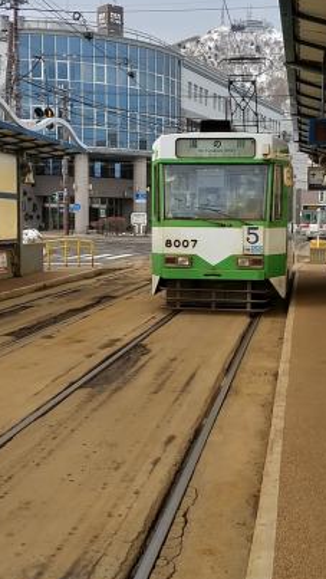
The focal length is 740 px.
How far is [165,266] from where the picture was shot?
522 inches

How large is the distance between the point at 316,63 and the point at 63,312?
22.2 feet

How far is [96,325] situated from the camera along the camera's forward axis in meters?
12.8

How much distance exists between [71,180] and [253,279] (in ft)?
180

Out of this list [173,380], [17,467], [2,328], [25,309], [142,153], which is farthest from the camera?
[142,153]

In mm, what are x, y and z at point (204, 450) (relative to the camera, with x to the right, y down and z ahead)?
(342, 1314, 6079)

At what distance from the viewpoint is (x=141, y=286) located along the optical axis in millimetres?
20037

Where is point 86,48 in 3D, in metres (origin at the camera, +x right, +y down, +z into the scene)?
(-6.34, -20.18, 62.55)

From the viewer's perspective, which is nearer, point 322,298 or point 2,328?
point 2,328

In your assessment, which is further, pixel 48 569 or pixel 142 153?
pixel 142 153

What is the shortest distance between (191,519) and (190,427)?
1.90 meters

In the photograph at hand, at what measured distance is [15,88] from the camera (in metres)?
31.6

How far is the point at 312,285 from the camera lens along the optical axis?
19.5m

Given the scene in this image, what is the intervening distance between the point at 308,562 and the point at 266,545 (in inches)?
11.8

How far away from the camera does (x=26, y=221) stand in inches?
2467

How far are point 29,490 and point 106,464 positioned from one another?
2.33ft

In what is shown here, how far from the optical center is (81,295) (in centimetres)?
1809

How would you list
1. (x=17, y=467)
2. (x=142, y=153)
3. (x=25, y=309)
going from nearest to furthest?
1. (x=17, y=467)
2. (x=25, y=309)
3. (x=142, y=153)

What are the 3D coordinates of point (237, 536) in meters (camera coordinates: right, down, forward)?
(0.45, 1.50, 4.50)

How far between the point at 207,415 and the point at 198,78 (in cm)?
7164

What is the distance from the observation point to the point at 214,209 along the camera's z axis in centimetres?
1299

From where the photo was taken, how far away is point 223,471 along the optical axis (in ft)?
18.4

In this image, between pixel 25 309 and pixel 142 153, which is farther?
pixel 142 153
